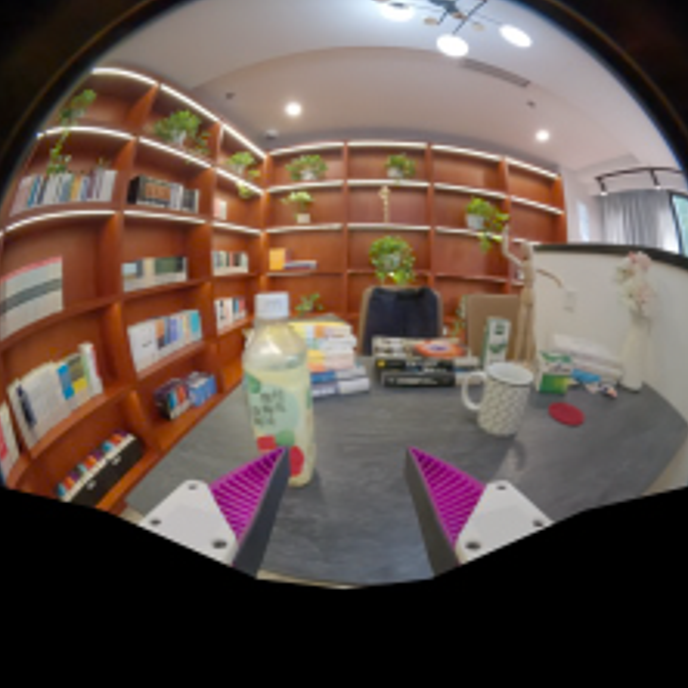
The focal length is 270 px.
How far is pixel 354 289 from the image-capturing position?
2.643 meters

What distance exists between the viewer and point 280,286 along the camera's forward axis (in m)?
2.751

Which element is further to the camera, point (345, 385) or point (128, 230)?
point (128, 230)

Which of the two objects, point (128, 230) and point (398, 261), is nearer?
point (128, 230)

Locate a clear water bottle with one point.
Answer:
[280, 401]

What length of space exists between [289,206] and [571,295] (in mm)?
2548

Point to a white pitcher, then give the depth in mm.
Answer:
(503, 395), 334 mm

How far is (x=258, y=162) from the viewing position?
220.8 centimetres

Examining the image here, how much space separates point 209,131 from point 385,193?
167.6cm

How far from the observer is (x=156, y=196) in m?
1.172

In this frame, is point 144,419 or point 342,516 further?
point 144,419

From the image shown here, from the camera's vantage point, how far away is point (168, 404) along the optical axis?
1470 millimetres

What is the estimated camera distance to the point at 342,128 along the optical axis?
2.006m

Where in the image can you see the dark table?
[370, 463]

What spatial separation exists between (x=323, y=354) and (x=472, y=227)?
2231 millimetres

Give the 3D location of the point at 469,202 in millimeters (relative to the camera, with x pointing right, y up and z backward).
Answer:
(1226, 1378, -2177)

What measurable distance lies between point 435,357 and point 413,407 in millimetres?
161

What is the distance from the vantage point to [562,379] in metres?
0.443

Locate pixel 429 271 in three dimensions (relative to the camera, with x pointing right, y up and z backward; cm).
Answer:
(79.8, 68.3, -239.3)

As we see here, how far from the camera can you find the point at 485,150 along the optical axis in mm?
1878
